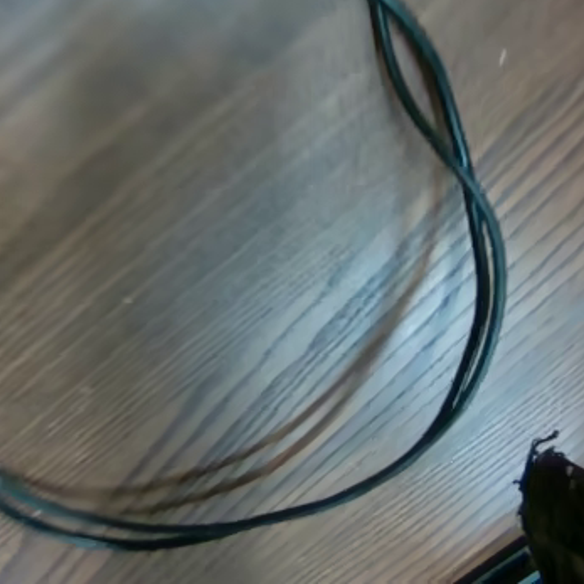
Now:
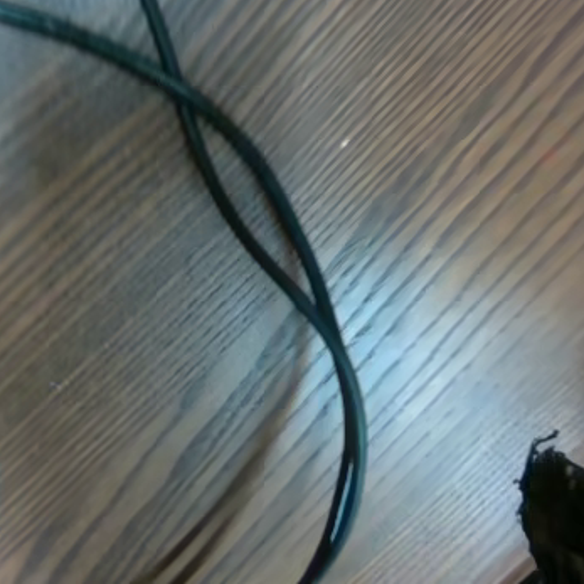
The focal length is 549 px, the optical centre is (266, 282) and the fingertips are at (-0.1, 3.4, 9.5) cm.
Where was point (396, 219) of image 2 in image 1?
[532, 132]
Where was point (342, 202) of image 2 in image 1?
[491, 111]
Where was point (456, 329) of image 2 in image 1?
[566, 242]
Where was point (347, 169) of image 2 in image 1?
[500, 80]
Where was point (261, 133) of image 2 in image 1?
[436, 40]
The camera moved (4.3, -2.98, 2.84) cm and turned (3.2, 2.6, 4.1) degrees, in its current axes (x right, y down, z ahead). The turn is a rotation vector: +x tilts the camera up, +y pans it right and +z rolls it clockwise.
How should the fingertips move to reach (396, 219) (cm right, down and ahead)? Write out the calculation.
Same point in image 1: (532, 132)
Lens distortion: small
With the camera's turn undone = (532, 132) rotated by (-3.2, -2.6, -4.1) degrees = (489, 150)
Parallax in x = 489 − 396 = 93 px
Pixels from centre = 489 − 266 = 223 px
Depth = (focal length × move right − pixels from centre × move ahead) ÷ parallax = (549 × 4.3 − 223 × 2.84) ÷ 93 = (2360.7 − 633.32) ÷ 93 = 1727.38 ÷ 93 = 18.6 cm
Right of the camera = (x − centre x) × depth ÷ focal length = (396 − 266) × 18.6 ÷ 549 = 4.4 cm
Down from the camera = (y − centre y) × depth ÷ focal length = (219 − 282) × 18.6 ÷ 549 = -2.1 cm
From the fingertips = (right, down, depth) − fingertips = (4.4, -2.1, 18.6) − (-0.1, 3.4, 9.5) = (4.5, -5.5, 9.1) cm
Between the fingers? no
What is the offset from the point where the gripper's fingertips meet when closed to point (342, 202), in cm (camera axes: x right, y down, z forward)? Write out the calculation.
Same point in image 1: (491, 111)
Lens distortion: small
With the camera's turn undone = (491, 111) rotated by (-3.2, -2.6, -4.1) degrees = (448, 132)
Parallax in x = 448 − 342 = 106 px
Pixels from centre = 448 − 266 = 182 px
Depth = (focal length × move right − pixels from centre × move ahead) ÷ parallax = (549 × 4.3 − 182 × 2.84) ÷ 106 = (2360.7 − 516.88) ÷ 106 = 1843.82 ÷ 106 = 17.4 cm
Right of the camera = (x − centre x) × depth ÷ focal length = (342 − 266) × 17.4 ÷ 549 = 2.4 cm
Down from the camera = (y − centre y) × depth ÷ focal length = (202 − 282) × 17.4 ÷ 549 = -2.5 cm
From the fingertips = (right, down, depth) − fingertips = (2.4, -2.5, 17.4) − (-0.1, 3.4, 9.5) = (2.5, -5.9, 7.9) cm
Between the fingers? no
